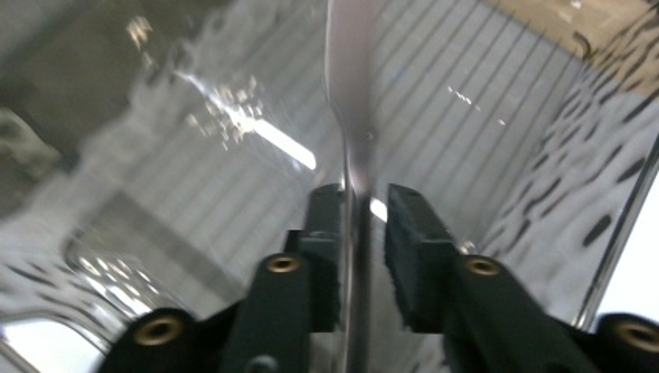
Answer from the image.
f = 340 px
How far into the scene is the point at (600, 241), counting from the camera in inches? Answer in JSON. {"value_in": 3.7}
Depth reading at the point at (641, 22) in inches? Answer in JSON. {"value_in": 6.3}
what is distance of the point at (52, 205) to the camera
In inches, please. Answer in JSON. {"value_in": 5.8}
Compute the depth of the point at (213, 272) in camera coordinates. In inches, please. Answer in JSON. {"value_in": 5.8}
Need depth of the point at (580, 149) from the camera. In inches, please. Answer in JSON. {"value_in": 5.2}
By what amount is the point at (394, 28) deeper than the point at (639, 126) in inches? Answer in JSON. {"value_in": 3.2}
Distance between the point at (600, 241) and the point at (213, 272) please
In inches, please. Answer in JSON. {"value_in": 5.4}
